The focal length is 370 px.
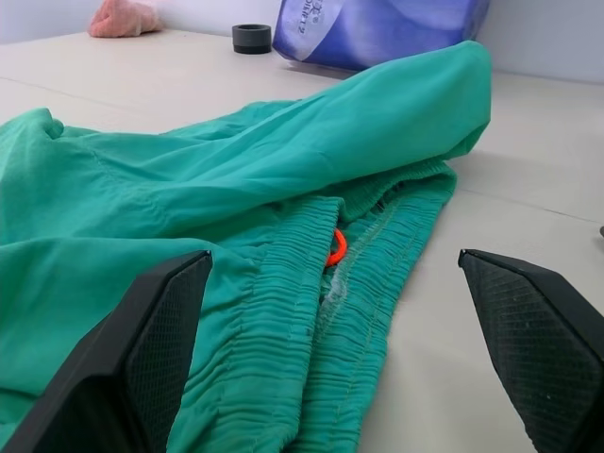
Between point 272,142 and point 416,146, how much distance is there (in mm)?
86

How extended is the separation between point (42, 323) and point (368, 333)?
0.404 ft

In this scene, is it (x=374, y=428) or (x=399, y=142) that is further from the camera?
(x=399, y=142)

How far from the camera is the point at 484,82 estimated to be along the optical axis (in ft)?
0.809

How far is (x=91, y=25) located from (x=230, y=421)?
2.555ft

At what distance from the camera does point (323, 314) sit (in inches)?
5.85

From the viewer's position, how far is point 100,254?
148mm

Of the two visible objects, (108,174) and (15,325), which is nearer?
(15,325)

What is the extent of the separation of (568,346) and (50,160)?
0.239m

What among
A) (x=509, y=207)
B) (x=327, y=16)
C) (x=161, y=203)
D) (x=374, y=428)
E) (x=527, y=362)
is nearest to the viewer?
(x=527, y=362)

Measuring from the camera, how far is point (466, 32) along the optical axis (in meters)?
0.397

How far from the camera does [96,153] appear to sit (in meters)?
0.211

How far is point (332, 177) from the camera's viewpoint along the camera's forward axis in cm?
20.2

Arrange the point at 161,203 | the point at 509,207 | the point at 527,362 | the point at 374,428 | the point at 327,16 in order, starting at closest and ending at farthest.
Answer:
the point at 527,362
the point at 374,428
the point at 161,203
the point at 509,207
the point at 327,16

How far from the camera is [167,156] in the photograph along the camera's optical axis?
0.232 m

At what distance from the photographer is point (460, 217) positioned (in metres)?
0.224

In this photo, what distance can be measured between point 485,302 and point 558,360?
2.7cm

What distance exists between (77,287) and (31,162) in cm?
10.4

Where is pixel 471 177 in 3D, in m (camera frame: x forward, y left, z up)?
(0.267, -0.124, 0.036)

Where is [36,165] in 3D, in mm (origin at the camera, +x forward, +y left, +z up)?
(202, 145, 35)

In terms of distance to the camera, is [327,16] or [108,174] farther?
[327,16]

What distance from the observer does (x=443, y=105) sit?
23.0cm

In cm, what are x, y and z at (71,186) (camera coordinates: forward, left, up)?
(19.7, 12.2, 2.2)
